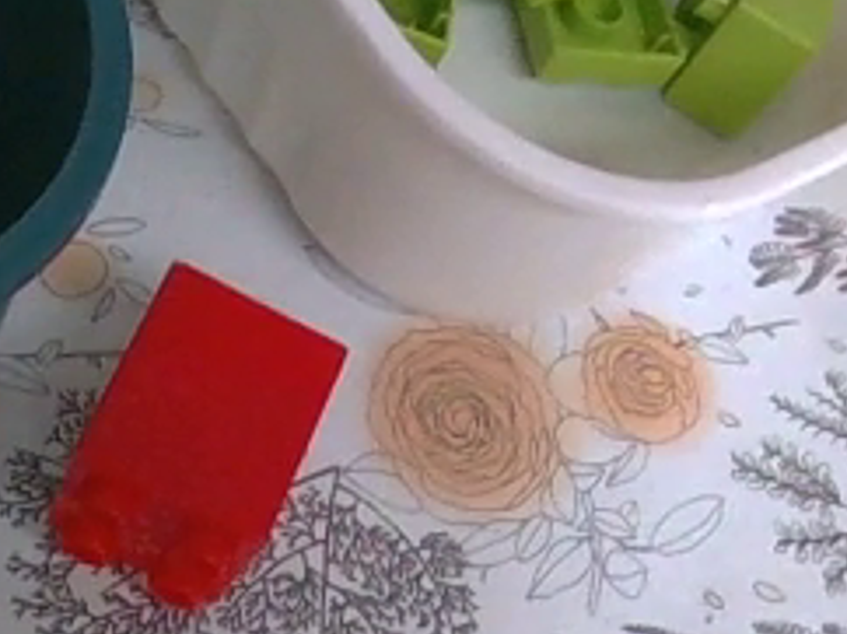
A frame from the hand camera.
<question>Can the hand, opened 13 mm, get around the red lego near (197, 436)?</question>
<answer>no</answer>
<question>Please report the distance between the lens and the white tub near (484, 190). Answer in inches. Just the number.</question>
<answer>8.3</answer>
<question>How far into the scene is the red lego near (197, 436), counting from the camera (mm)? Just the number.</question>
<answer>207</answer>
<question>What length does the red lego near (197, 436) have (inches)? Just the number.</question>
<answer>1.8</answer>
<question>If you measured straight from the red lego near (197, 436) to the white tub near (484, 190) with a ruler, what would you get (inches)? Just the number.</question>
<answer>2.3</answer>
